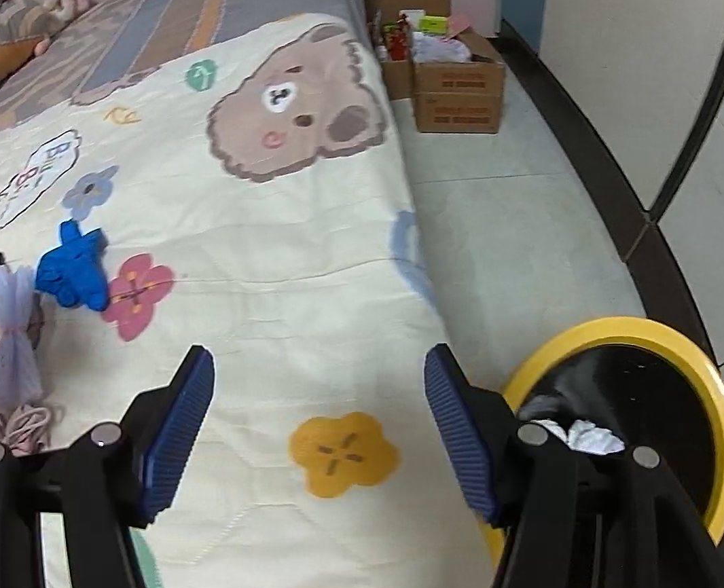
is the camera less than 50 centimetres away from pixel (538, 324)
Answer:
no
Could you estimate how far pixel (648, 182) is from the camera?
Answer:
79.7 centimetres
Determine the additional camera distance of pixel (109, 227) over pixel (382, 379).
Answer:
8.2 centimetres
